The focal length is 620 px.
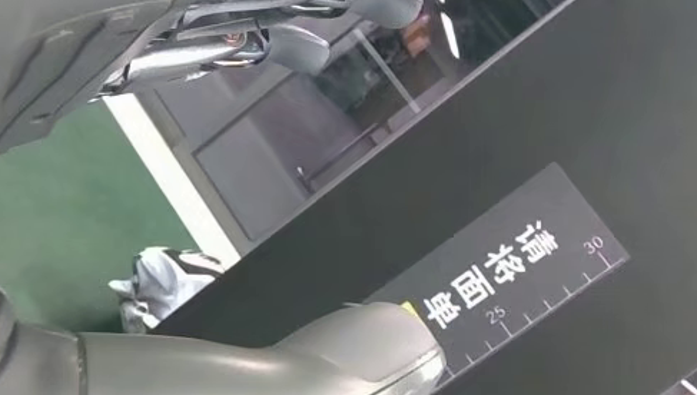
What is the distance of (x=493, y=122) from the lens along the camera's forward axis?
0.878 ft

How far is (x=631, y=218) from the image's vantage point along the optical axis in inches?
9.89

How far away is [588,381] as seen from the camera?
0.832 ft

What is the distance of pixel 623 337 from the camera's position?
25.1cm

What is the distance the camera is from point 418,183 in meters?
0.28

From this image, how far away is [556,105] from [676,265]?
82 millimetres

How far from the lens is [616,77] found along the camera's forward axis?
0.837ft

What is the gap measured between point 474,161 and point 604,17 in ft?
0.27

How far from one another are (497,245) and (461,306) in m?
0.03

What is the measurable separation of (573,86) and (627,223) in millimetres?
63

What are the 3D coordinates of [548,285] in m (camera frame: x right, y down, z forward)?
(0.085, 0.037, 0.259)

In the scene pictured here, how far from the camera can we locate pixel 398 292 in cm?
27.6

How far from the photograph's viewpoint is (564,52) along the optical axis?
0.26 m

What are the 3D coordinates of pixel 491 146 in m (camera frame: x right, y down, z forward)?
(0.063, -0.022, 0.267)

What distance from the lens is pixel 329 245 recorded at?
0.934ft

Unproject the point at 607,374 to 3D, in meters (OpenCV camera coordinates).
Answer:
(0.107, 0.073, 0.252)

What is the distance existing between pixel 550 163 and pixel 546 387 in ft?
0.31

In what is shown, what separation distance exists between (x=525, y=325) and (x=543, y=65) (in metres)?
0.11
